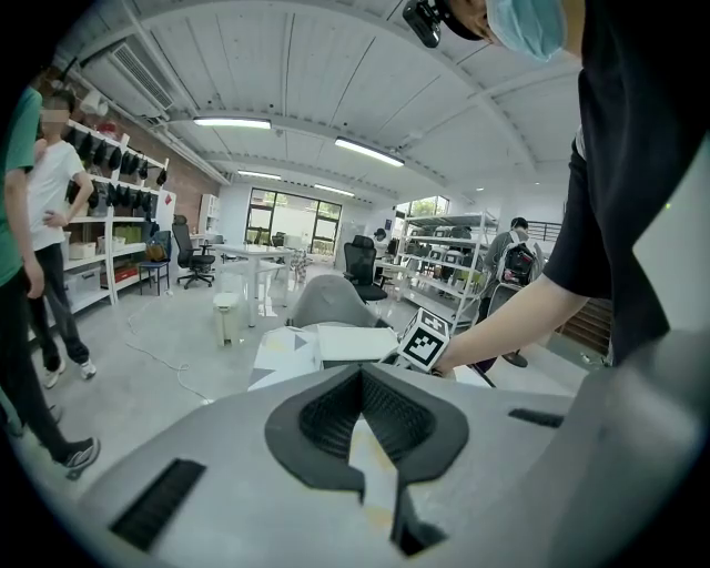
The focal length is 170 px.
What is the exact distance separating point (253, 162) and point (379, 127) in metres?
3.355

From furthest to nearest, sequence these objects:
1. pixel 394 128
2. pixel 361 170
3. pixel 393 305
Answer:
1. pixel 361 170
2. pixel 393 305
3. pixel 394 128

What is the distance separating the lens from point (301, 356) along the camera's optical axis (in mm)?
440

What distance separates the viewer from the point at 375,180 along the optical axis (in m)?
4.187

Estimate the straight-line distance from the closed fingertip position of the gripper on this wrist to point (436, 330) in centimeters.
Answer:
20.2

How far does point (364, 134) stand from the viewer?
2.323 m

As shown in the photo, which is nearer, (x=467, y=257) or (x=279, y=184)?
(x=467, y=257)

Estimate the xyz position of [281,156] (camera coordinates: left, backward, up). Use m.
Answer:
(1.870, -3.387, 3.103)

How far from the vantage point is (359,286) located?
7.619 feet

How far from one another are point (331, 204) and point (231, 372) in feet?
15.950

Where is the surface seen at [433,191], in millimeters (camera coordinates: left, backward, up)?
(-1954, -3767, 2316)

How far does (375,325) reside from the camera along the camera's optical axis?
90.5cm

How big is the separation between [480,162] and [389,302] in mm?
3172

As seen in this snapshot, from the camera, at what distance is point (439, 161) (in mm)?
2610

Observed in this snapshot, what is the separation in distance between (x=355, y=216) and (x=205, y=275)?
4.123 metres

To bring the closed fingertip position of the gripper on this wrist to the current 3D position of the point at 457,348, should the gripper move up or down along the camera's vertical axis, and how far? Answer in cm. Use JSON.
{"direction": "down", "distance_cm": 6.7}

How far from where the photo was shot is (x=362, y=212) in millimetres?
4940

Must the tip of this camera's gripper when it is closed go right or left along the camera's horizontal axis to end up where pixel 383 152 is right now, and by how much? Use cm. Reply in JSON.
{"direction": "right", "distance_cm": 42.1}

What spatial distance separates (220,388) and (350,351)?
1171mm

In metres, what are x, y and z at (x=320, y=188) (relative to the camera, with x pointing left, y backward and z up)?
(1.101, -4.600, 2.825)

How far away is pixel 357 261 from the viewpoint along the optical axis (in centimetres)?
236.9

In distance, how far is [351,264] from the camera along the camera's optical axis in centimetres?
234.3

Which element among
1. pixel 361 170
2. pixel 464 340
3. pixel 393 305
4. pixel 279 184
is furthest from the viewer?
pixel 279 184

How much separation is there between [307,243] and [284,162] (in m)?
2.378

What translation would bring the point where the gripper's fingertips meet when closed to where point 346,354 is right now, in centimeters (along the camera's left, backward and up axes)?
(3.2, -28.1, -12.5)

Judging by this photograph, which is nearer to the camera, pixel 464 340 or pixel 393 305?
pixel 464 340

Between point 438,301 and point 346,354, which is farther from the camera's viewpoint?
point 438,301
